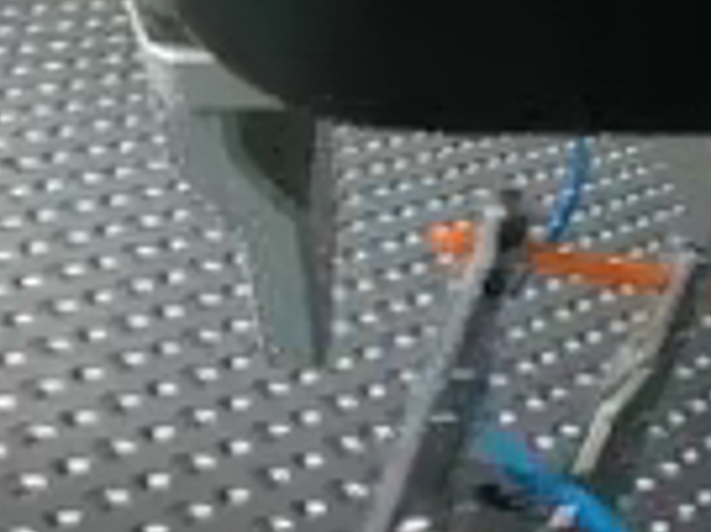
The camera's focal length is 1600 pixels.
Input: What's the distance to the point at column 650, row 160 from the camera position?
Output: Roughly 0.680 m.
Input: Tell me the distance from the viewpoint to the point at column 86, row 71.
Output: Roughly 0.595 m.
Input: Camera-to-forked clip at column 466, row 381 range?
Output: Roughly 0.202 m.
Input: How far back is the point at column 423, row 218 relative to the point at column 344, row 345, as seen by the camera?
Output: Roughly 0.088 m.
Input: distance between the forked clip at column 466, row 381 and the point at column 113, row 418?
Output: Roughly 0.229 m.
